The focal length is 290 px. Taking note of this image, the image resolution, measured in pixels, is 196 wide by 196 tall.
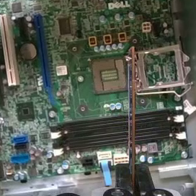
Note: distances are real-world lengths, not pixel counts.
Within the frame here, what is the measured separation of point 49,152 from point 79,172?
0.046 metres

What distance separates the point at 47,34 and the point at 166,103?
0.170 metres

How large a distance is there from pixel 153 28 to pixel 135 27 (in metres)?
0.022

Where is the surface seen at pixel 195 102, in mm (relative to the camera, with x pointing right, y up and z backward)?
(124, -5, -356)

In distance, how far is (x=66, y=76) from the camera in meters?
0.357

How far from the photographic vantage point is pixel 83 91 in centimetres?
35.7

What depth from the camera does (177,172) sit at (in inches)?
14.27

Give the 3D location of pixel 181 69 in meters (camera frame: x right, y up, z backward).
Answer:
(0.096, 0.033, -0.323)

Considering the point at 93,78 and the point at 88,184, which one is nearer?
the point at 93,78

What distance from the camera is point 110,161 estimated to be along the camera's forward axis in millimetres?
355

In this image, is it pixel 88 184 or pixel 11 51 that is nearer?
pixel 11 51

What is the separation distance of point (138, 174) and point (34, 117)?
0.780ft

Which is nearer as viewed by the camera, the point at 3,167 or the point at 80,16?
the point at 80,16

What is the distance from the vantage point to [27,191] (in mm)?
384

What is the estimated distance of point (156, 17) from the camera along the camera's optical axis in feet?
1.119

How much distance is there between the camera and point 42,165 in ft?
1.213

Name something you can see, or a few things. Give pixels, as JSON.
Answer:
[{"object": "ram", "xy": [129, 103]}]

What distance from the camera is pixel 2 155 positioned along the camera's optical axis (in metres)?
0.371
